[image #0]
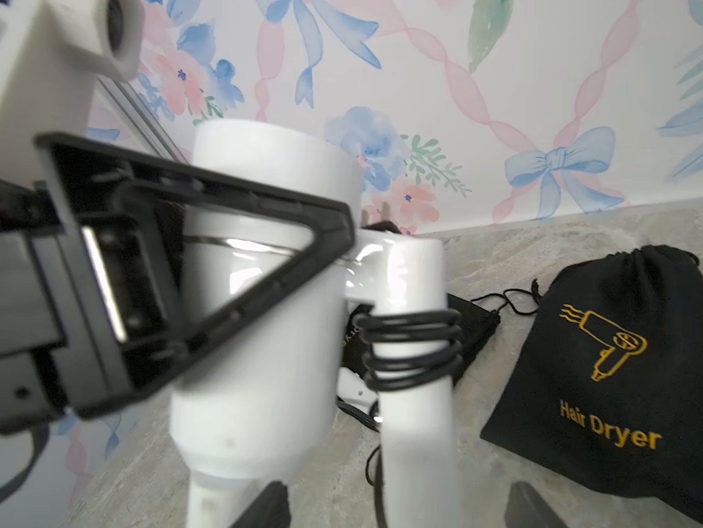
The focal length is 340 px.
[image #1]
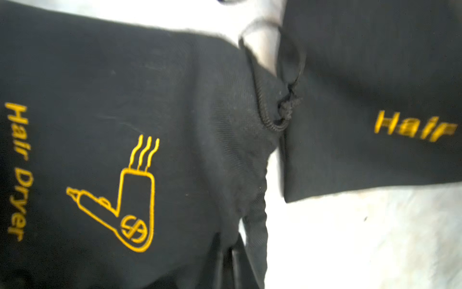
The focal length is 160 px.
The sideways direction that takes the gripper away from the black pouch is left.
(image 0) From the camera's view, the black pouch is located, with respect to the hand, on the right.
